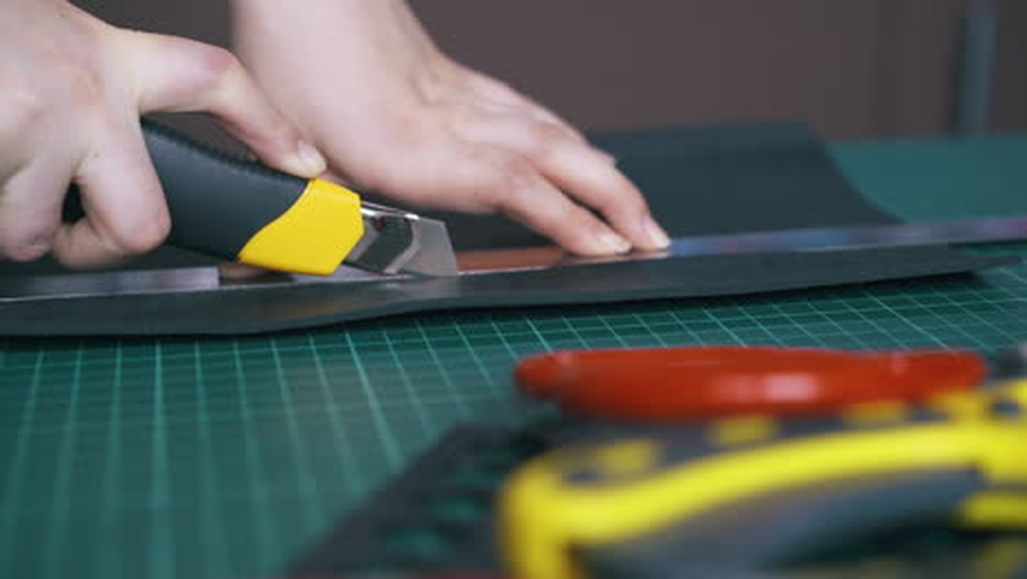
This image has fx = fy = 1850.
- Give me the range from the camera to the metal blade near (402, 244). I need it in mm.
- 630 mm
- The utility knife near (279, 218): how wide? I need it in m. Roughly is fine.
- 0.03 m
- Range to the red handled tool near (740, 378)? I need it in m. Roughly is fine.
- 0.42 m
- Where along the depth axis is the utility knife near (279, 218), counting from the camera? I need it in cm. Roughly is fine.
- 61 cm
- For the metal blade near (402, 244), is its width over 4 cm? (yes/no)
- No
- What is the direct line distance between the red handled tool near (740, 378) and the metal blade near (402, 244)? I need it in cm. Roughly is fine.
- 23 cm
